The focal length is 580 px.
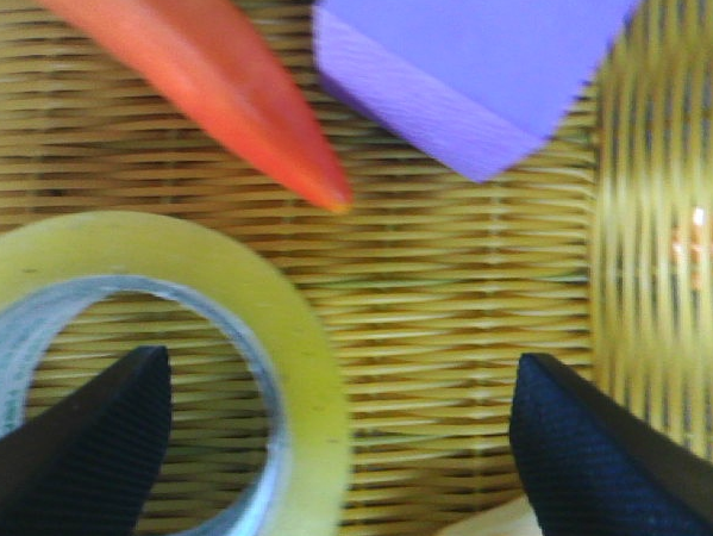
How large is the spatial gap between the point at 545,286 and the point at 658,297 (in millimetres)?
32

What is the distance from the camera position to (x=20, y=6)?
177 mm

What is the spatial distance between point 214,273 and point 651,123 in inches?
5.42

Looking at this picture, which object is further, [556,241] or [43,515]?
[556,241]

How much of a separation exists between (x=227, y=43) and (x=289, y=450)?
105mm

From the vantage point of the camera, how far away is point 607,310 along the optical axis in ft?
0.63

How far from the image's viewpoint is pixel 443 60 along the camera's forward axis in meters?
0.13

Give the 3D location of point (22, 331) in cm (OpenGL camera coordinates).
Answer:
(-8.6, -1.6, -15.0)

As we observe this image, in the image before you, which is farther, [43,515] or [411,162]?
[411,162]

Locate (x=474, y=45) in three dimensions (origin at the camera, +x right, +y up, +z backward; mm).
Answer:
(26, 49, -130)

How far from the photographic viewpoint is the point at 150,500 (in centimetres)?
9.7

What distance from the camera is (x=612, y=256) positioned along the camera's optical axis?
189mm

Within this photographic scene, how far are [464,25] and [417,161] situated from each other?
0.07 metres

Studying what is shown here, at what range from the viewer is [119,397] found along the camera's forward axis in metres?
0.09

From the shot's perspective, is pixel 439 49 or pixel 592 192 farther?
pixel 592 192

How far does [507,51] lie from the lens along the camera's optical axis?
0.428 feet

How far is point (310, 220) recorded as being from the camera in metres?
0.19

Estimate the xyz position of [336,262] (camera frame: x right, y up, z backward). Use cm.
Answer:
(-0.7, 0.2, -18.8)

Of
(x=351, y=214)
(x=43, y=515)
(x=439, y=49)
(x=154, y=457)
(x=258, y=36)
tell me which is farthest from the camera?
(x=351, y=214)

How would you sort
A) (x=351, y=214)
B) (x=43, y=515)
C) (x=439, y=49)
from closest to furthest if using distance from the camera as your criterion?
1. (x=43, y=515)
2. (x=439, y=49)
3. (x=351, y=214)

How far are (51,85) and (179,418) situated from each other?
0.12m

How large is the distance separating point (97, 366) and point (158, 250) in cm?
6.1

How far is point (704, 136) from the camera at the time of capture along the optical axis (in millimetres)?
168
